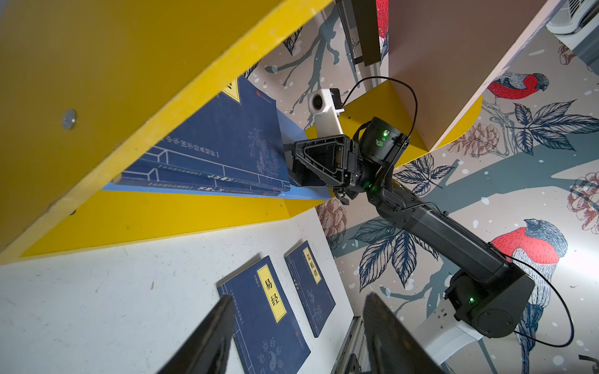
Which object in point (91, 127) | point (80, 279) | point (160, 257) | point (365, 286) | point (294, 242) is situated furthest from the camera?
point (365, 286)

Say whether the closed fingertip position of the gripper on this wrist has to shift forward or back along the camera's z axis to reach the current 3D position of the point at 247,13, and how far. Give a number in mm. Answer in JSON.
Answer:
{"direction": "back", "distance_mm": 21}

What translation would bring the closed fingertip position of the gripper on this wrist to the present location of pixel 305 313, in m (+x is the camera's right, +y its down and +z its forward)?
(0.018, 0.240, 0.407)

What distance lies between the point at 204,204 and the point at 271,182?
16.3 cm

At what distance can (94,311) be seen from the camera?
0.640 ft

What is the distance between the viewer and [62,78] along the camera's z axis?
0.126 metres

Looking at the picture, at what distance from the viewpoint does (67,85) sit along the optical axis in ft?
0.401

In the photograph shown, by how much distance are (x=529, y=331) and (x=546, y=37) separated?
85.0 centimetres

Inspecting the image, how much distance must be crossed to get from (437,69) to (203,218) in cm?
39.4

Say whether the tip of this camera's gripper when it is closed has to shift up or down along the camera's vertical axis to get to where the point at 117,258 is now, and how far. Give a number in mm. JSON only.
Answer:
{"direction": "down", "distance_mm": 26}

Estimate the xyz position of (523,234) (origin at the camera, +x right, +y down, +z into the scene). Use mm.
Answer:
(681, 147, 636)

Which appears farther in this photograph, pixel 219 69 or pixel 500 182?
pixel 500 182

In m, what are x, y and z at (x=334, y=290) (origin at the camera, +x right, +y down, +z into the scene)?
(0.122, 0.339, 0.707)

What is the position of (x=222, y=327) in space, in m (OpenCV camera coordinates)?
(-0.029, 0.051, 0.079)

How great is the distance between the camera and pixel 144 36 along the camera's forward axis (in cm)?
9.5

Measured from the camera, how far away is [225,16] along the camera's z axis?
76 mm

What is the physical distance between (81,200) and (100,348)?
0.153 m

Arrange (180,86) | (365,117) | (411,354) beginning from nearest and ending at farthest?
(411,354) < (180,86) < (365,117)

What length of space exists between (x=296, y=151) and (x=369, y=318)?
0.189 metres

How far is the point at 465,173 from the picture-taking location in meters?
0.716

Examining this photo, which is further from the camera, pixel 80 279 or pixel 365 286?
pixel 365 286

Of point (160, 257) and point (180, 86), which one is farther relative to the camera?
point (160, 257)

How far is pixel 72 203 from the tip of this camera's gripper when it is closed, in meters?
0.140

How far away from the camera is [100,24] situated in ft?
0.367

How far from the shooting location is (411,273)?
756mm

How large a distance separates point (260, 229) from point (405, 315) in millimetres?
644

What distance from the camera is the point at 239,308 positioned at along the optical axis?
332mm
